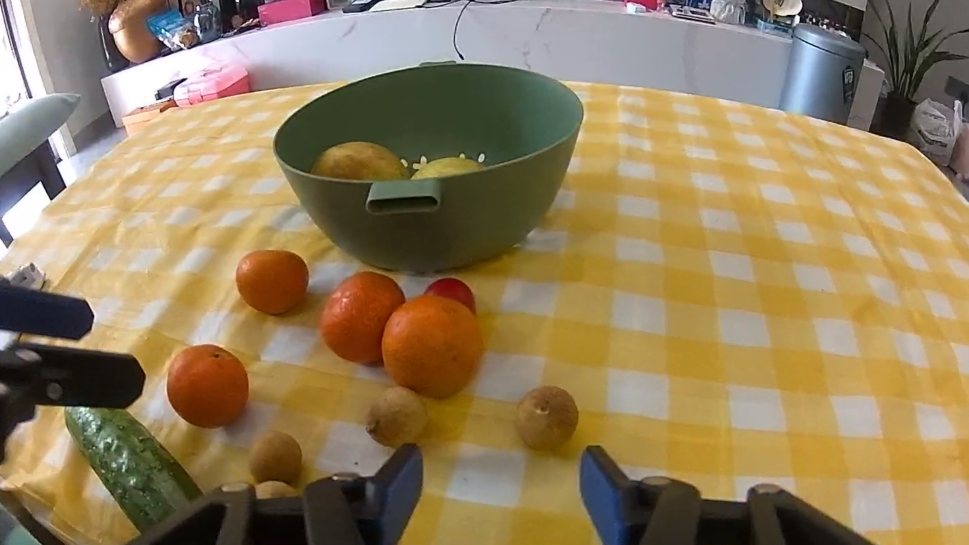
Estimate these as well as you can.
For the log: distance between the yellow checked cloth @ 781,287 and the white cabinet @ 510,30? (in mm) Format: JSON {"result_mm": 1564}
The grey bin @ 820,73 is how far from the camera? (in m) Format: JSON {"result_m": 1.161}
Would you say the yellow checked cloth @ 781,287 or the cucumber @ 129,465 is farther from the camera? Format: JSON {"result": "yellow checked cloth"}
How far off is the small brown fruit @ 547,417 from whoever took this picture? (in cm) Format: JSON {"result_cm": 20.7}
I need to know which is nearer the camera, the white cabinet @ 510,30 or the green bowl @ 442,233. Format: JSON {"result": "green bowl"}
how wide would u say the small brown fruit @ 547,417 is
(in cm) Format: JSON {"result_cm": 2.7}
